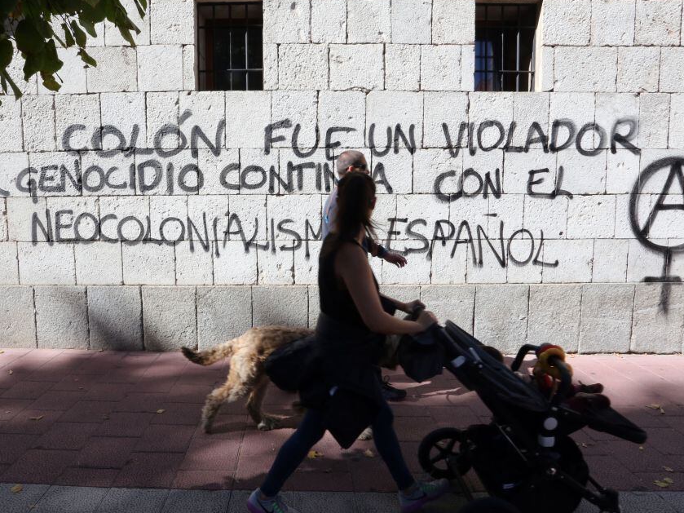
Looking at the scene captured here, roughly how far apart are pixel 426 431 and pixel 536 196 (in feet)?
9.84

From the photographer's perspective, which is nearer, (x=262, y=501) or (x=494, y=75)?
(x=262, y=501)

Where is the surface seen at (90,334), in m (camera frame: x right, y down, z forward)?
(-2.73, 0.85, 5.14)

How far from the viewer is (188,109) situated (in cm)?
510

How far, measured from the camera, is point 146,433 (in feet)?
11.3

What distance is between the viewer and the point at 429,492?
2691 mm

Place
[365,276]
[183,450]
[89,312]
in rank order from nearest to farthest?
1. [365,276]
2. [183,450]
3. [89,312]

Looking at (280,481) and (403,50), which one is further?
(403,50)

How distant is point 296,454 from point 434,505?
875 mm

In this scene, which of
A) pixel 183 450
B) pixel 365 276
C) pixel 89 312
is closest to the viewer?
pixel 365 276

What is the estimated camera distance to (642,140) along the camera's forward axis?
17.8 feet

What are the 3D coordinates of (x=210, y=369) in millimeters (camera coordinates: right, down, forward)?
(-1288, 1100, 4718)

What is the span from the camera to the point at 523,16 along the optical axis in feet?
18.4

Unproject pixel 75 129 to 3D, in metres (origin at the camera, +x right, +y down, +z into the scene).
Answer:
(-2.88, -1.37, 5.07)

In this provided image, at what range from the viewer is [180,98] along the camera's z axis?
5073mm

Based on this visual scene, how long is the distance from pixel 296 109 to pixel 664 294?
14.5ft

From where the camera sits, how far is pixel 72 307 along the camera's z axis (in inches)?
201

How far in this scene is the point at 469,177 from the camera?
17.6 ft

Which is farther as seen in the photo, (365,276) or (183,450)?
(183,450)

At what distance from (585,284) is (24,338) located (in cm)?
612

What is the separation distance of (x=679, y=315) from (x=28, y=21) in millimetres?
6313

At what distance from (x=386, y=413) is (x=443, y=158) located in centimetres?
344

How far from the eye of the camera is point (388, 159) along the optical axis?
17.2ft
